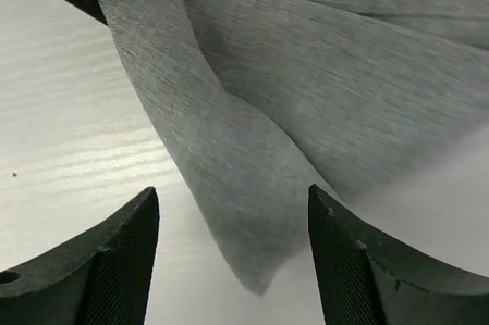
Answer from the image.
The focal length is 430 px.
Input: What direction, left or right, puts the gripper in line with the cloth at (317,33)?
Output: Right
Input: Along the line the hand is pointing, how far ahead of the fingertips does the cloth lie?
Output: Roughly 0.063 m
